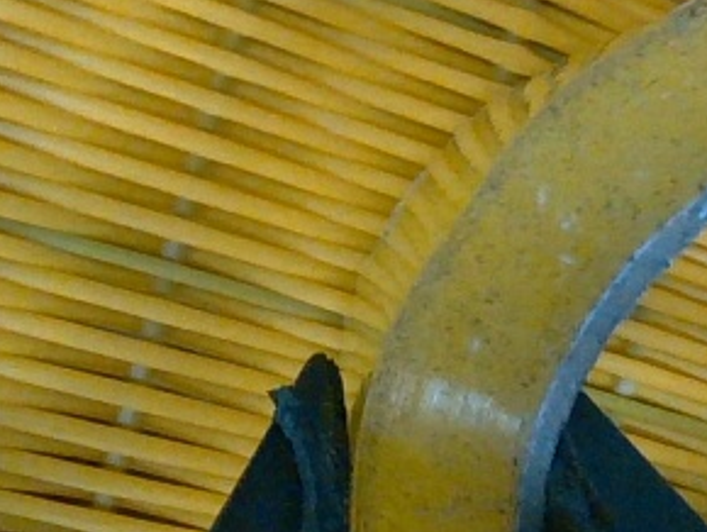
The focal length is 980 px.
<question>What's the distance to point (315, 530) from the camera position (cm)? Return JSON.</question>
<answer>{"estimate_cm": 7.4}</answer>
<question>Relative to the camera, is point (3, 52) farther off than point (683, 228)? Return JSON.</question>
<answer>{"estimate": true}</answer>
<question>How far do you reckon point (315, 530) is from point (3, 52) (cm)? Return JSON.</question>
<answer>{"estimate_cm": 7.5}</answer>
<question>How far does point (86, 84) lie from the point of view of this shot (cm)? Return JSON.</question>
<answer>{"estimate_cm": 12.3}</answer>
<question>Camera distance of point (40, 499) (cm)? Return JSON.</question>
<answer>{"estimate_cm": 12.7}</answer>
